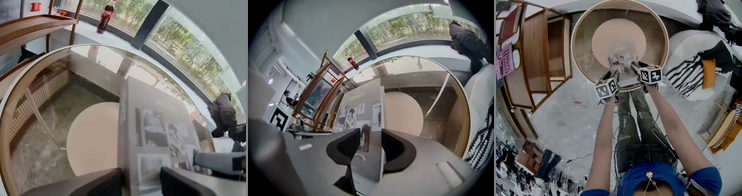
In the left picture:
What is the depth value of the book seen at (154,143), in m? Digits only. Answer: 0.100
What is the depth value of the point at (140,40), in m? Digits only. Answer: 0.645
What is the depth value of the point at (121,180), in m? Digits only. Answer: 0.078
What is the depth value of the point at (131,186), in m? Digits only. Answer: 0.067
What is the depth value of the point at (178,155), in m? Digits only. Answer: 0.097
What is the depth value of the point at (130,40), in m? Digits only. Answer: 0.712
